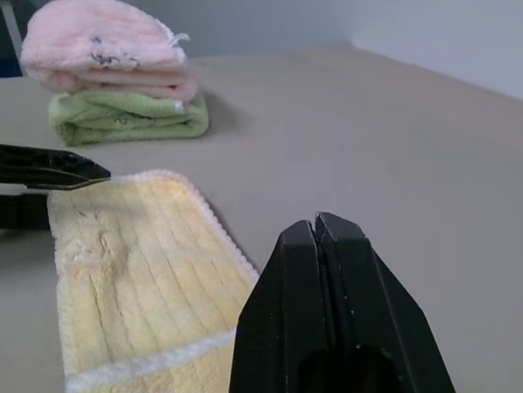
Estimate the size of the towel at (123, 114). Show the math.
Actual span ≈ 16.2 cm
Edges: (50, 120), (205, 109)
Span in the image = √((205 − 50)² + (120 − 109)²) = 155 px
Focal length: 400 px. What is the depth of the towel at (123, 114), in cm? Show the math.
Depth = focal length × actual span ÷ span in the image = 400 × 16.2 ÷ 155 = 41.8 cm
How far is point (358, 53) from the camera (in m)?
0.87
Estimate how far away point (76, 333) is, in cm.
20.7
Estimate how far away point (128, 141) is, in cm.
44.3
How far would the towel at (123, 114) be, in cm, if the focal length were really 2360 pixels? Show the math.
Depth = focal length × actual span ÷ span in the image = 2360 × 16.2 ÷ 155 = 246.7 cm
